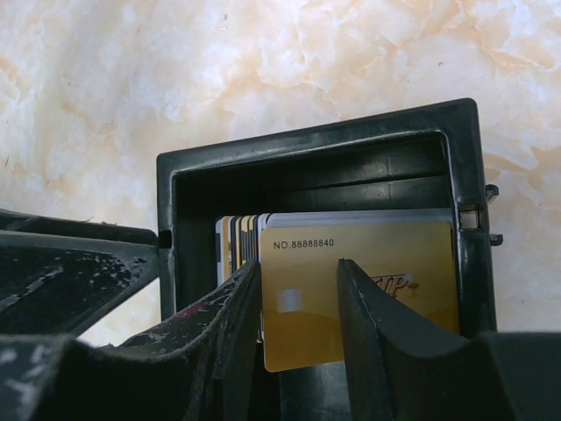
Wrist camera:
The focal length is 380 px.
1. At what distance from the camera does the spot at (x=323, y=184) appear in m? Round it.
0.16 meters
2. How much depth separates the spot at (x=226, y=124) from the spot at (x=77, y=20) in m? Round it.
0.07 meters
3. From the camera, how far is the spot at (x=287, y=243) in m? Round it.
0.14 meters
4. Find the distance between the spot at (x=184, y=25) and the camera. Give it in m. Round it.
0.26 meters
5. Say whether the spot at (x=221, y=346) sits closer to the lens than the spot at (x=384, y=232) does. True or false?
true
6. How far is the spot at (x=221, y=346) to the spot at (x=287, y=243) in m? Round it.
0.06 meters
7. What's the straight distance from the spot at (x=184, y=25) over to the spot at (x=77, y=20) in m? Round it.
0.11 meters
